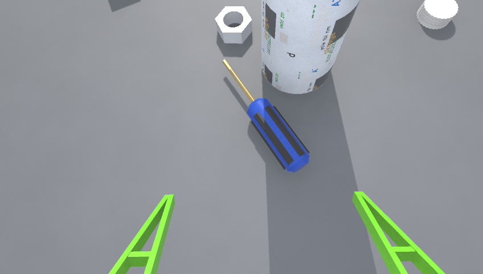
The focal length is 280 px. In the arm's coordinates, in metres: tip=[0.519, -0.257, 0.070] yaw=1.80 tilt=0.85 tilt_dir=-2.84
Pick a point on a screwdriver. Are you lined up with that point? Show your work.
Screwdriver: pixel (274, 130)
Going straight down, the gripper lands at: (263, 214)
Offset right in the image ≈ 0.010 m
Offset up in the image ≈ 0.052 m
Image right, in the arm's axes = (cos(yaw), sin(yaw)) = (cos(1.80), sin(1.80)) = (-0.227, 0.974)
Image up, in the arm's axes = (-sin(yaw), cos(yaw)) = (-0.974, -0.227)
Move = offset right × image right + offset up × image up = 0.010 × (-0.227, 0.974) + 0.052 × (-0.974, -0.227) = (-0.053, -0.002) m
New position = tip + move = (0.519, -0.257) + (-0.053, -0.002) = (0.466, -0.259) m
Distance to move = √((-0.053)² + (-0.002)²) = 0.053 m
Lined up (within 0.02 m)? 0.053 ≥ 0.02, so no
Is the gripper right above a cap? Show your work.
Cap: pixel (437, 13)
Going straight down, the gripper lands at: (263, 214)
Offset right in the image ≈ 0.139 m
Offset up in the image ≈ 0.144 m
Image right, in the arm's axes = (cos(yaw), sin(yaw)) = (cos(1.80), sin(1.80)) = (-0.227, 0.974)
Image up, in the arm's axes = (-sin(yaw), cos(yaw)) = (-0.974, -0.227)
Move = offset right × image right + offset up × image up = 0.139 × (-0.227, 0.974) + 0.144 × (-0.974, -0.227) = (-0.172, 0.103) m
New position = tip + move = (0.519, -0.257) + (-0.172, 0.103) = (0.347, -0.154) m
Distance to move = √((-0.172)² + 0.103²) = 0.200 m
Lined up (within 0.02 m)? 0.200 ≥ 0.02, so no
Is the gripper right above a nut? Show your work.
Nut: pixel (231, 18)
Going straight down, the gripper lands at: (263, 214)
Offset right in the image ≈ -0.020 m
Offset up in the image ≈ 0.158 m
Image right, in the arm's axes = (cos(yaw), sin(yaw)) = (cos(1.80), sin(1.80)) = (-0.227, 0.974)
Image up, in the arm's axes = (-sin(yaw), cos(yaw)) = (-0.974, -0.227)
Move = offset right × image right + offset up × image up = -0.020 × (-0.227, 0.974) + 0.158 × (-0.974, -0.227) = (-0.149, -0.055) m
New position = tip + move = (0.519, -0.257) + (-0.149, -0.055) = (0.370, -0.312) m
Distance to move = √((-0.149)² + (-0.055)²) = 0.159 m
Lined up (within 0.02 m)? 0.159 ≥ 0.02, so no
